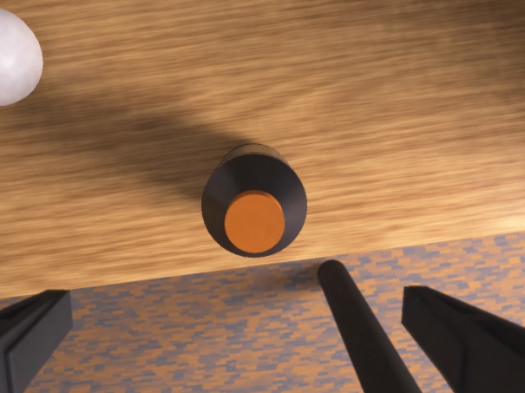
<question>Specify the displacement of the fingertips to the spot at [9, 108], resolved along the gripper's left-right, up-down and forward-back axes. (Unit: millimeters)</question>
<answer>176 millimeters left, 62 millimeters up and 234 millimeters forward.</answer>
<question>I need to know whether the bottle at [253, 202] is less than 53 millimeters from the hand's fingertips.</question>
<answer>No.</answer>
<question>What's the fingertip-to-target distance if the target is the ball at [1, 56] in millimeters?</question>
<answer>Approx. 247 millimeters.</answer>
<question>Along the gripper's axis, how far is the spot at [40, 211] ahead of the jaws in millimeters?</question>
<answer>Approx. 233 millimeters.</answer>
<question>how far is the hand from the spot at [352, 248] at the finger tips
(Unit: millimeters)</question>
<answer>Approx. 249 millimeters.</answer>
